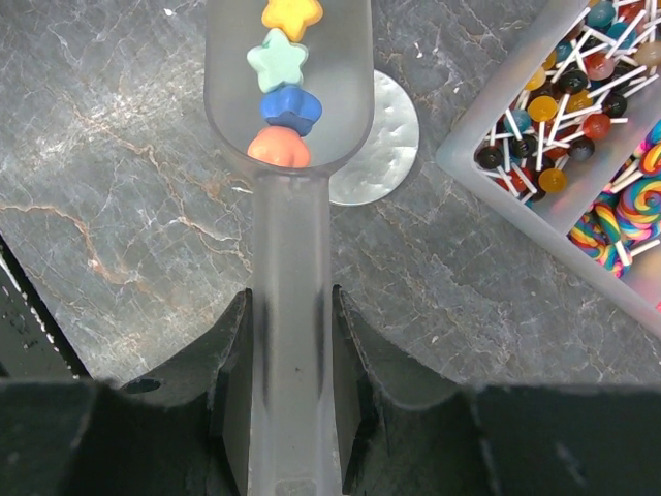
is the frosted plastic scoop at pixel (x=290, y=227) further away than 8 centimeters from cam
Yes or no?

Yes

is pixel (x=54, y=111) further away than 17 centimeters from cam
Yes or no?

Yes

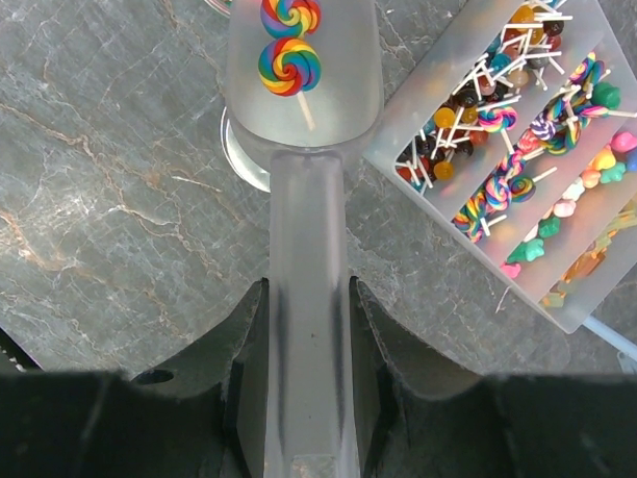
is the translucent scoop at pixel (x=305, y=103) further away than 30 centimeters from cam
Yes or no?

No

is pixel (x=322, y=164) further away than 6 centimeters from cam
Yes or no?

Yes

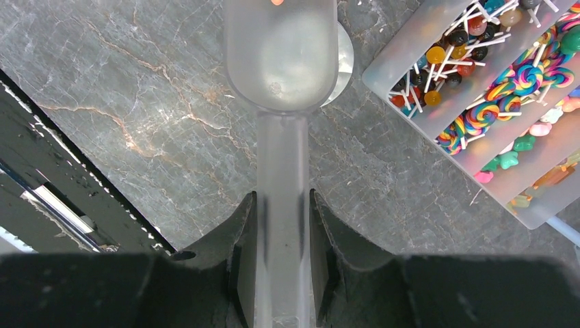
is pixel (x=284, y=124) further away than 10 centimeters from cam
Yes or no?

Yes

is pixel (x=91, y=222) further away than 80 centimeters from cam
Yes or no?

No

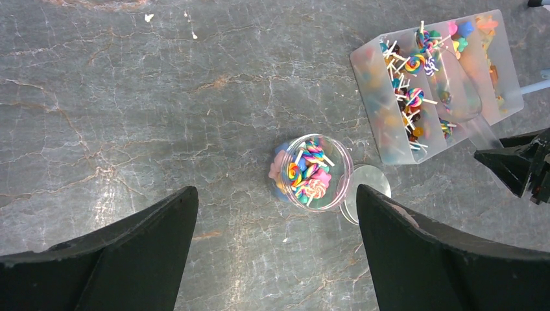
is pixel (x=327, y=106) further away than 20 centimeters from cam
Yes or no?

Yes

is pixel (x=192, y=102) further away than 10 centimeters from cam
Yes or no?

Yes

